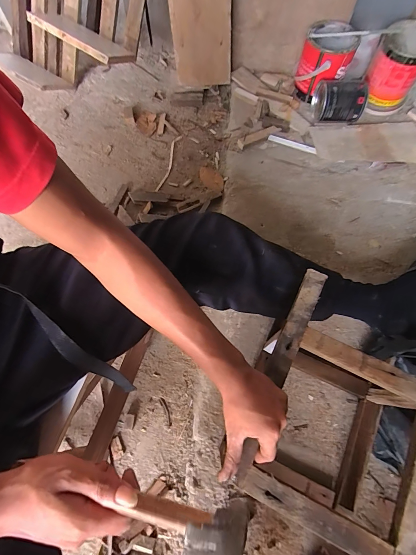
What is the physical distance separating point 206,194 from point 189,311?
542mm

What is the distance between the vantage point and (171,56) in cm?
103.1

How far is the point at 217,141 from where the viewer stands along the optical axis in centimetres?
89.9

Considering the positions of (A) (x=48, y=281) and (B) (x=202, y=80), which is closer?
(A) (x=48, y=281)

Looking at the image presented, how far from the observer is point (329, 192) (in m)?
0.806

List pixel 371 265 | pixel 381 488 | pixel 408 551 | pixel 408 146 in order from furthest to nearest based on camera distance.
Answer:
pixel 408 146
pixel 371 265
pixel 381 488
pixel 408 551

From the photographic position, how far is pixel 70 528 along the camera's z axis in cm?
24.2

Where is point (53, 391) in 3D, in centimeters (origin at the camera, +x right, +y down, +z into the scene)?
(-20.3, 14.9, 37.0)

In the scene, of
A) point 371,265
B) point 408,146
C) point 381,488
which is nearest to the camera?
point 381,488

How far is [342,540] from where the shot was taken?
13.57 inches

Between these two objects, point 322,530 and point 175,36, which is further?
point 175,36

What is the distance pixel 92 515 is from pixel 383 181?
98.0 cm

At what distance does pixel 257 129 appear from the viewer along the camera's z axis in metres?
0.890

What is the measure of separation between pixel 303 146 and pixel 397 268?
443 millimetres

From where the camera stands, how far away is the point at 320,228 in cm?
75.4

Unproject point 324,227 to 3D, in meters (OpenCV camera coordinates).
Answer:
(0.311, -0.133, 0.753)

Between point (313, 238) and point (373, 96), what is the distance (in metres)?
0.592

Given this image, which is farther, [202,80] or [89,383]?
[202,80]

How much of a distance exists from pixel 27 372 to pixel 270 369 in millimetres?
329

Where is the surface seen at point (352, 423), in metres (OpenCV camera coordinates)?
(0.296, 0.298, 0.576)

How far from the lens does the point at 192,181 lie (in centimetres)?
85.1

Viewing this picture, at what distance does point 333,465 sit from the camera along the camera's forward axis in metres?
0.557

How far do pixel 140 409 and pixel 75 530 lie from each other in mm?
392
